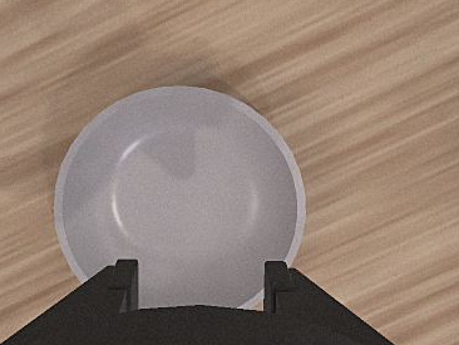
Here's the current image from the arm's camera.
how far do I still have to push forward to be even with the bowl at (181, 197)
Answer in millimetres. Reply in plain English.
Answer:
Roughly 76 mm ahead of the tips.
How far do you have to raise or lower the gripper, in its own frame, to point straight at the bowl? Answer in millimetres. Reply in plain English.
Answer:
Target offset 3 mm up.
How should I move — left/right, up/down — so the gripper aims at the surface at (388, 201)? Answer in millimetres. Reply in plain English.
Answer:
Move the gripper 73 mm right and 0 mm up.
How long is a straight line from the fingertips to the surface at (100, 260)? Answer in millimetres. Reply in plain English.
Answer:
The surface at (100, 260) is 80 mm away.
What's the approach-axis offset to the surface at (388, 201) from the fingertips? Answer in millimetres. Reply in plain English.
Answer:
The surface at (388, 201) is 81 mm ahead.
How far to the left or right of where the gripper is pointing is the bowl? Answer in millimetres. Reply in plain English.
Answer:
My estimate is 8 mm left.
